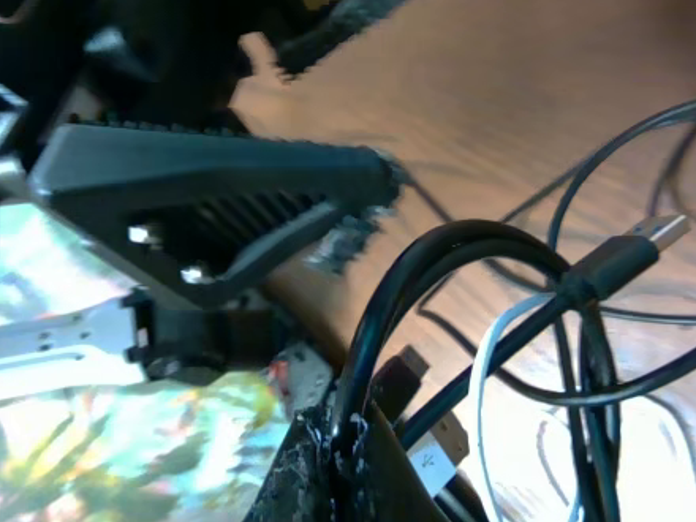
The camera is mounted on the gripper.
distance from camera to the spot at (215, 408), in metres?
1.363 m
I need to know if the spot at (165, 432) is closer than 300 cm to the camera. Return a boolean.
true
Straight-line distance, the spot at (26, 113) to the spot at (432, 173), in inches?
13.6 in
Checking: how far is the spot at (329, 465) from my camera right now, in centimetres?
7.5 cm
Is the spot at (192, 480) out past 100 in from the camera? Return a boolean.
false
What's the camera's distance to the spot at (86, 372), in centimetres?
38.0 cm
